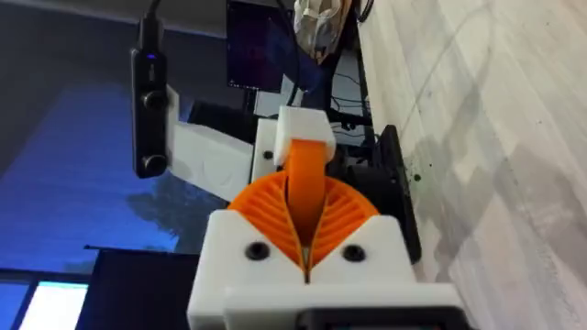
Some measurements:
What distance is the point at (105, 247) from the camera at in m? Depth: 2.17 m.
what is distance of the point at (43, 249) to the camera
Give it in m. 2.10 m from the camera.
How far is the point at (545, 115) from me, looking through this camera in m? Its depth is about 0.24 m.
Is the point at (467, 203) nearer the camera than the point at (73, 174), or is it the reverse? Pretty sure it's the point at (467, 203).
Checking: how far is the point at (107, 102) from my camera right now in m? Roughly 2.64 m.
